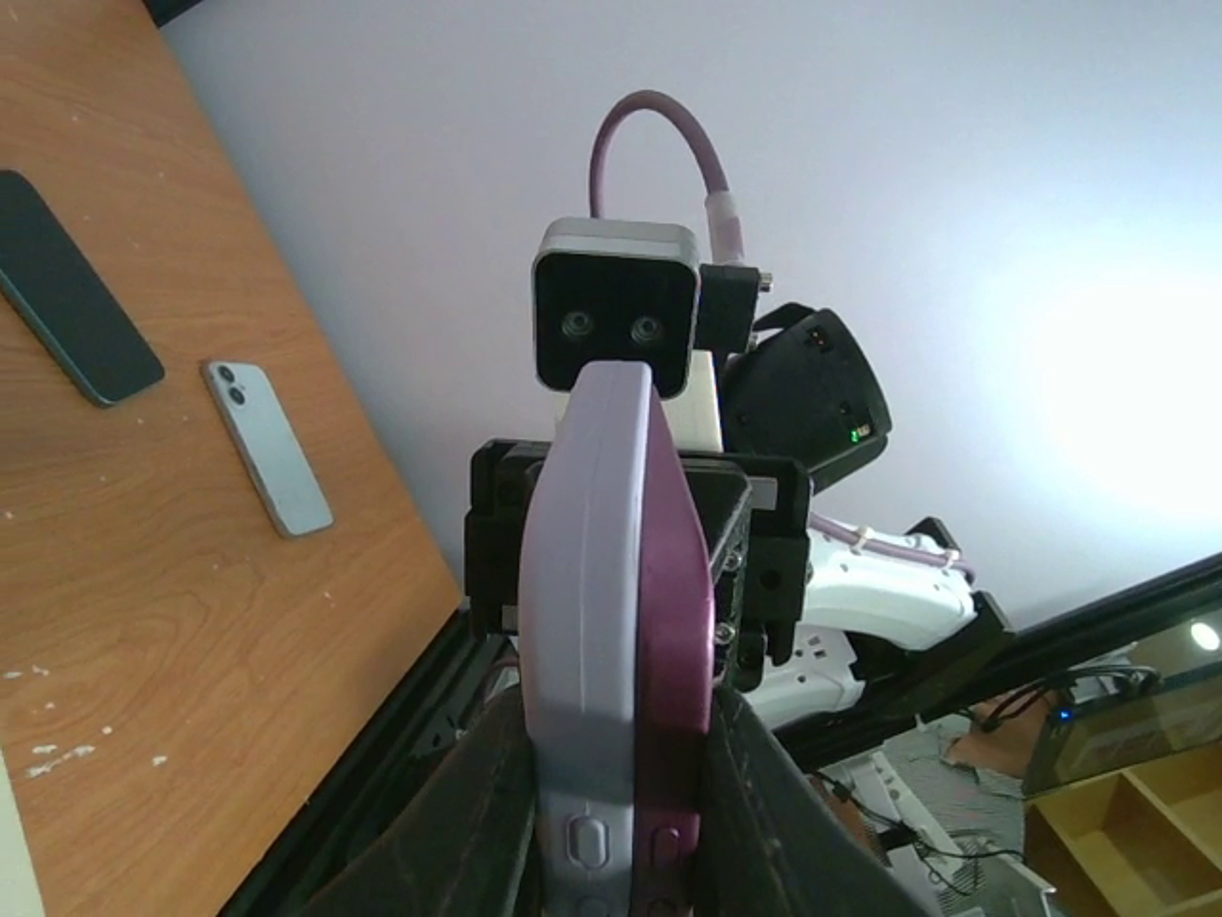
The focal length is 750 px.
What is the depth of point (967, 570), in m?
0.482
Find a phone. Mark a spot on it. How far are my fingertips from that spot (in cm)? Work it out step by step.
Where the fingertips would meet: pixel (615, 734), depth ≈ 9.5 cm
Phone: pixel (239, 386), depth ≈ 57.5 cm
Forward = object depth - fingertip depth = 57.5 - 9.5 = 48.0 cm
Right of the fingertips ≈ -28.4 cm
Down from the fingertips ≈ -9.2 cm
Total distance = sqrt(forward^2 + right^2 + down^2) = sqrt(48.0^2 + (-28.4)^2 + (-9.2)^2) = 56.5 cm
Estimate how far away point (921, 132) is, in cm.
72.0
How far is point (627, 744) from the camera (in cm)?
7.7
